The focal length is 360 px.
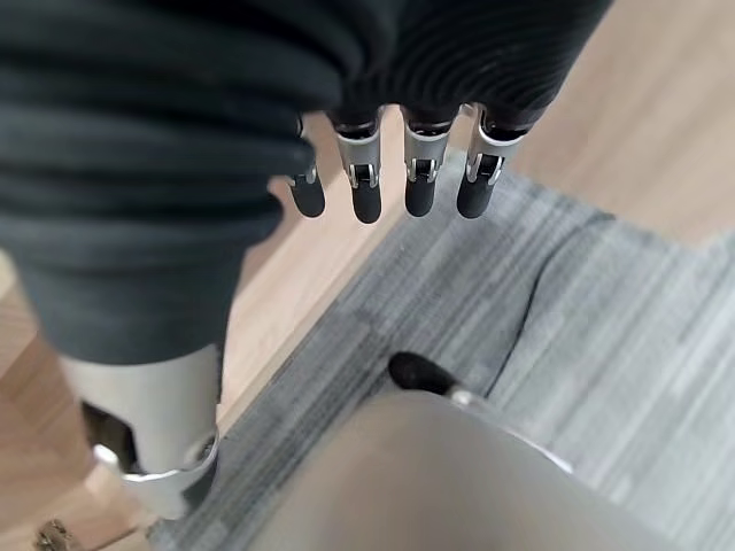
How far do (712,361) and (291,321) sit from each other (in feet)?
2.18

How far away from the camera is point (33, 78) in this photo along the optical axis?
3.7cm

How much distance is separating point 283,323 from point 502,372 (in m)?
0.37

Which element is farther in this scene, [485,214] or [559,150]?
[485,214]

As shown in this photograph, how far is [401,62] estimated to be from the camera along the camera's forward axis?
74mm

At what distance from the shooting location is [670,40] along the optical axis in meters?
0.32

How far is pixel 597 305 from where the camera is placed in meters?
0.59

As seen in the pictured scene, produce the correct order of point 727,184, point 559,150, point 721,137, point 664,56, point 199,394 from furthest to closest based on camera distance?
point 559,150 → point 727,184 → point 721,137 → point 664,56 → point 199,394

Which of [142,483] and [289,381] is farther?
[289,381]

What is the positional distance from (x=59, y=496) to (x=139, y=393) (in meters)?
0.59

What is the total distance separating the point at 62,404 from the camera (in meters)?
0.57

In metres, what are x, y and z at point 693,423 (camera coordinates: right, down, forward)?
(0.520, 0.199, 0.542)

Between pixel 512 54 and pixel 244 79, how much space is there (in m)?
0.06

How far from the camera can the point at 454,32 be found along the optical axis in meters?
0.07

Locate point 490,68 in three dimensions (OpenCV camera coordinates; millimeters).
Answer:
(30, -48, 77)

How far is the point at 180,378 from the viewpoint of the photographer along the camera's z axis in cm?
6.8

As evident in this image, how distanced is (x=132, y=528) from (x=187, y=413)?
0.62 metres

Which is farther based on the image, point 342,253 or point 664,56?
point 342,253

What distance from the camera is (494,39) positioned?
0.07 m

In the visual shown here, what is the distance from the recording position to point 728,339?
0.56 m

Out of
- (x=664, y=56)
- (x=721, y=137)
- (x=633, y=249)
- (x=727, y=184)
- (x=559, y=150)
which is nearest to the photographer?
(x=664, y=56)

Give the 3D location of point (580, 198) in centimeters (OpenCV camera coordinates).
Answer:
(36.9, -15.2, 58.2)

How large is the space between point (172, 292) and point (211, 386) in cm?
3.0
